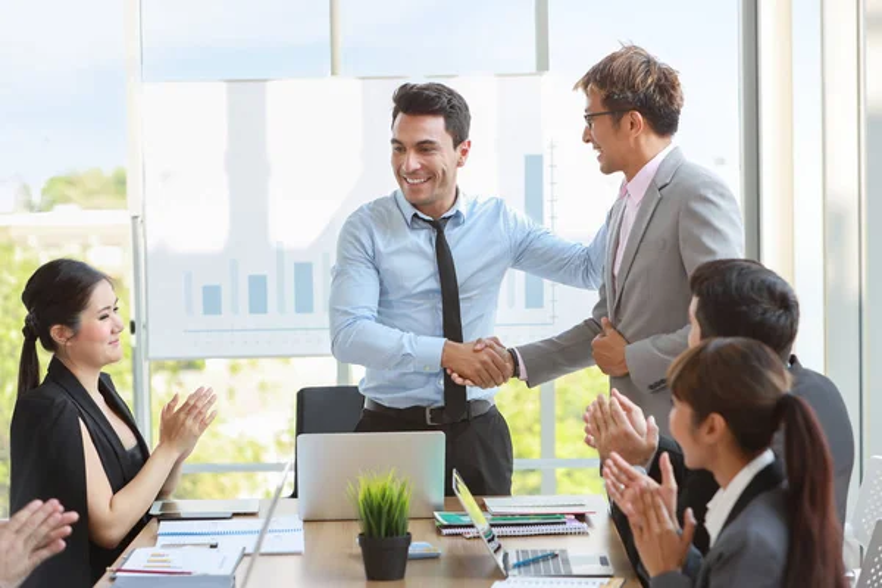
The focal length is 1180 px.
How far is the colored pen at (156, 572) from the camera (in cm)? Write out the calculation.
Opposite edges: (111, 574), (191, 571)
Actual size across the view ~ 17.6 cm
Size in pixels = sqrt((191 - 111)**2 + (574 - 571)**2) = 80 px
Depth = focal length * actual size / size in pixels = 1180 * 17.6 / 80 = 259.6 cm
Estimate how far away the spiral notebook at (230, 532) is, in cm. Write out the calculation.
Opposite edges: (157, 538), (304, 534)
Actual size across the view ~ 37.2 cm
Size in pixels = sqrt((304 - 157)**2 + (538 - 534)**2) = 147 px
Depth = focal length * actual size / size in pixels = 1180 * 37.2 / 147 = 298.6 cm
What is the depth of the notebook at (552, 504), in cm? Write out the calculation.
Opposite edges: (484, 504), (606, 504)
Actual size across the view ~ 33.1 cm
Size in pixels = 606 - 484 = 122 px
Depth = focal length * actual size / size in pixels = 1180 * 33.1 / 122 = 320.1 cm
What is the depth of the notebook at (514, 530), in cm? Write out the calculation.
Opposite edges: (439, 533), (588, 526)
Actual size across the view ~ 37.3 cm
Size in pixels = sqrt((588 - 439)**2 + (533 - 526)**2) = 149 px
Depth = focal length * actual size / size in pixels = 1180 * 37.3 / 149 = 295.4 cm
